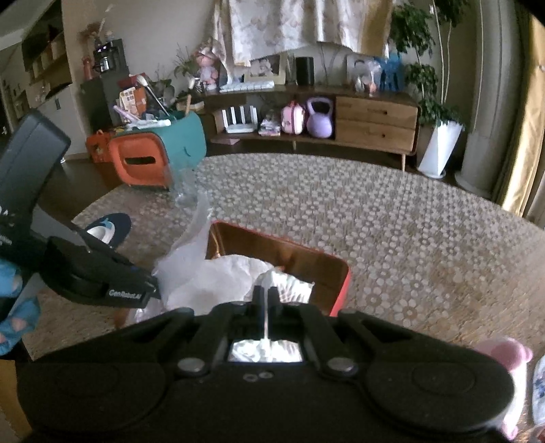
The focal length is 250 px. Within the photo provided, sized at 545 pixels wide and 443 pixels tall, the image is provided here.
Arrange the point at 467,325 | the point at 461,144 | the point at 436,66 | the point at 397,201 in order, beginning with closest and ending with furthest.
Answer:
the point at 467,325 < the point at 397,201 < the point at 436,66 < the point at 461,144

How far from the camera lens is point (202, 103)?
1.72 meters

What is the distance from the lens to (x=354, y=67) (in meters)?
1.34

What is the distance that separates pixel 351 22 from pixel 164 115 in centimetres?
140.6

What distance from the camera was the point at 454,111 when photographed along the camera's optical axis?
1089mm

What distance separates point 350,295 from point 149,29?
2.56 metres

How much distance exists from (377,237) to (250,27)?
1.74 m

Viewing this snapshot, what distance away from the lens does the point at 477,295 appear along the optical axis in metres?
0.25

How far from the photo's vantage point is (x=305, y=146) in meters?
1.77

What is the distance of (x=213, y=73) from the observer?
1.65 meters

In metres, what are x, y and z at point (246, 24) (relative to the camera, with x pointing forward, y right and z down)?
(1.310, -0.148, -1.434)

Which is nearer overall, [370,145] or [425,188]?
[425,188]

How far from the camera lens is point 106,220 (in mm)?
456

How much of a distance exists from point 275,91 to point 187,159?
1244 millimetres

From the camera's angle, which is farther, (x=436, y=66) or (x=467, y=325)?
(x=436, y=66)

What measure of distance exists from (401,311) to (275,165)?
412 millimetres

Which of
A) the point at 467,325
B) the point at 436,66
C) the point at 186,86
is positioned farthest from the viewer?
the point at 186,86

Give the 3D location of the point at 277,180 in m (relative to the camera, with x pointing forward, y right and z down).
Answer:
(0.507, 0.019, -0.104)

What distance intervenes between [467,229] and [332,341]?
0.44m

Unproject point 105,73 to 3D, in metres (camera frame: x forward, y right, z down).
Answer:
(1.711, -1.581, -1.546)

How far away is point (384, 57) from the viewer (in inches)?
45.01

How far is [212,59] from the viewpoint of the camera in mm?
1567

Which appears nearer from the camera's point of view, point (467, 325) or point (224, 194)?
point (467, 325)
